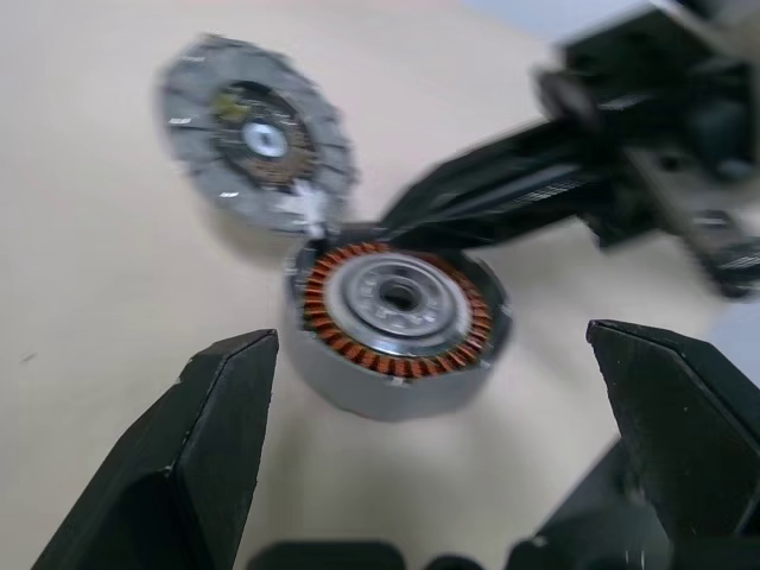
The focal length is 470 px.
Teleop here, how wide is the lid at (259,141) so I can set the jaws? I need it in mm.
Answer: Approx. 88 mm
